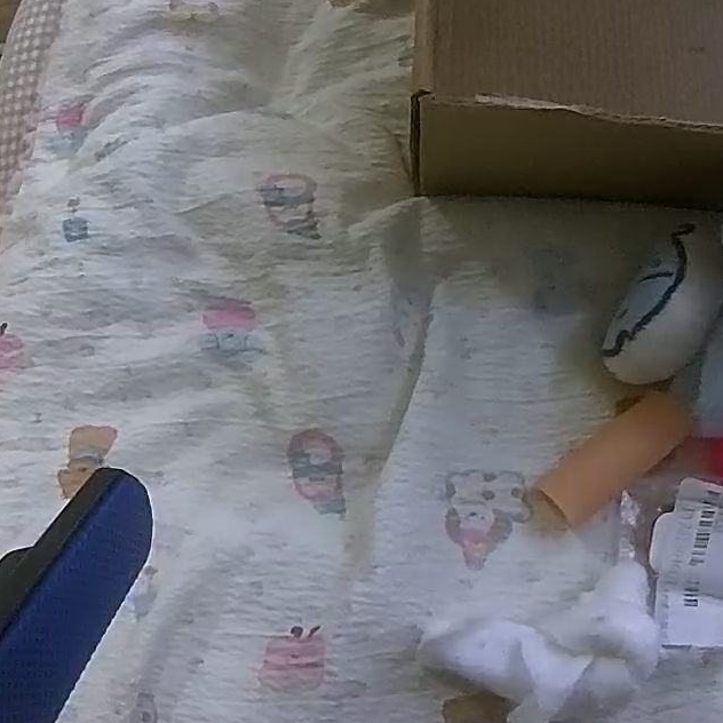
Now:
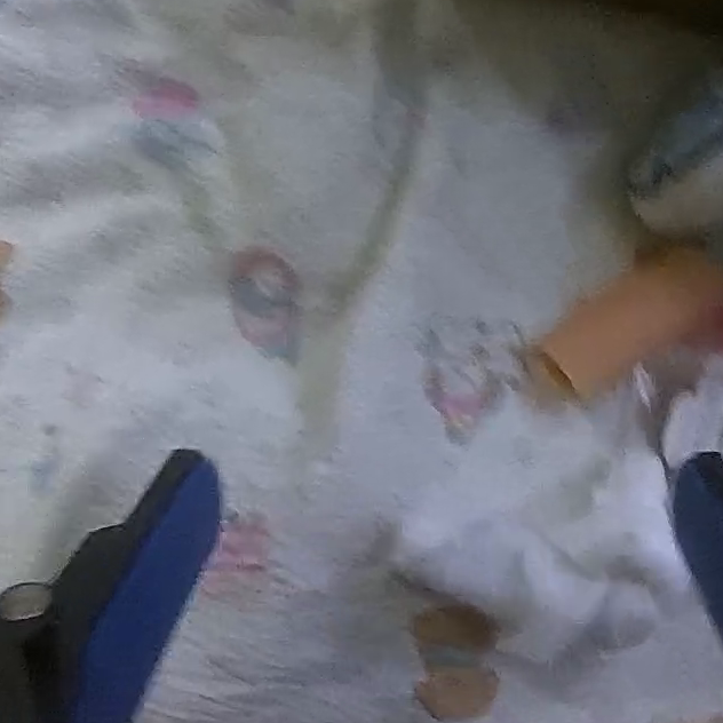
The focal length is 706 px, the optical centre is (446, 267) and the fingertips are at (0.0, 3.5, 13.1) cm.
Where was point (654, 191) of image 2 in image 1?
[618, 352]
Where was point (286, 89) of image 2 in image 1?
[320, 303]
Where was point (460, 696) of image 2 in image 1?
out of view
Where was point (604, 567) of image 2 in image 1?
[586, 646]
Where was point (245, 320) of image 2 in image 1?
[302, 484]
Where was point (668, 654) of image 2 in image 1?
[662, 722]
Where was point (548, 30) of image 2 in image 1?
[527, 229]
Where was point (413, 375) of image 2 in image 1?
[434, 517]
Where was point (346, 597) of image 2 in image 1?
[387, 688]
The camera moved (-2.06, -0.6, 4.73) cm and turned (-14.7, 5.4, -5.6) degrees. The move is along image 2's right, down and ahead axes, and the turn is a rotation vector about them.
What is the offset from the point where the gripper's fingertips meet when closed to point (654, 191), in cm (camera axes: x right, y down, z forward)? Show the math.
Match in image 1: (618, 352)
Lens distortion: small
Without the rotation = (618, 352) rotated by (14.7, -5.4, 5.6) degrees = (549, 183)
Parallax in x = 549 - 654 = -105 px
Pixels from centre = 549 - 446 = 103 px
Depth = (focal length * move right - pixels from centre * move ahead) / parallax = (706 * (-2.06) - 103 * 4.73) / (-105) = (-1454.36 - 487.19) / (-105) = -1941.55 / (-105) = 18.5 cm
Right of the camera: about 5.6 cm
Down from the camera: about -2.1 cm
Offset = (right, down, depth) - fingertips = (5.6, -2.1, 18.5) - (0.0, 3.5, 13.1) = (5.6, -5.6, 5.4) cm
Between the fingers? no
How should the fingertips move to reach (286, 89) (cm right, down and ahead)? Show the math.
Match in image 1: (320, 303)
Lens distortion: too large to triangulate
Depth by eye: about 17.5 cm
Right of the camera: about -4.1 cm
Down from the camera: about -4.6 cm
Offset = (right, down, depth) - fingertips = (-4.1, -4.6, 17.5) - (0.0, 3.5, 13.1) = (-4.1, -8.1, 4.4) cm
Between the fingers? no
